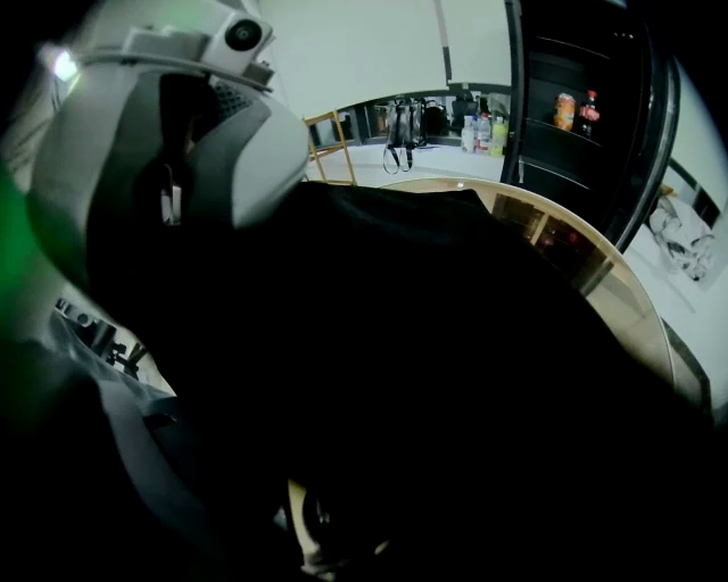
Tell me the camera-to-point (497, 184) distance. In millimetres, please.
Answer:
274
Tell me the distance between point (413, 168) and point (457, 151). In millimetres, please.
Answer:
291
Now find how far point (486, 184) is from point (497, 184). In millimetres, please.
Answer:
25
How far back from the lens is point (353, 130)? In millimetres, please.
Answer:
1210
